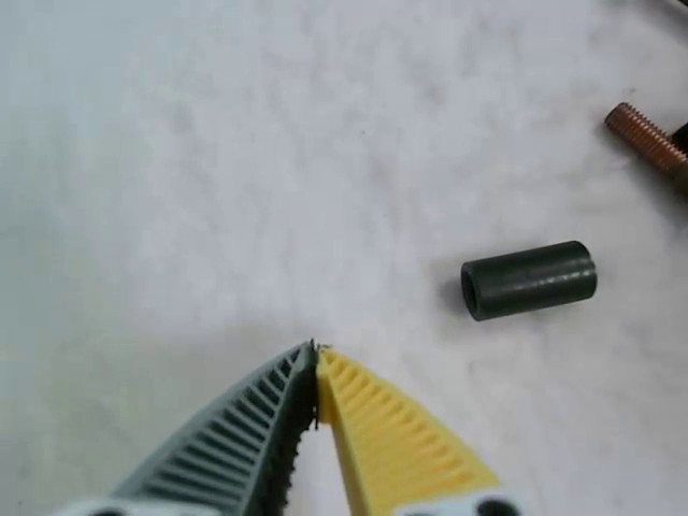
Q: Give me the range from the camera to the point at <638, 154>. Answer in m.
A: about 0.161 m
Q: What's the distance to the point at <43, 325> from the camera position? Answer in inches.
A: about 6.1 in
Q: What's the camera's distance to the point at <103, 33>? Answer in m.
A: about 0.183 m
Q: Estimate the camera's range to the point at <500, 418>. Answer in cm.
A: about 14.2 cm
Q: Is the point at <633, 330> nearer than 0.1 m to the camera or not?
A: no
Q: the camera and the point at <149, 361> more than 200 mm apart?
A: no
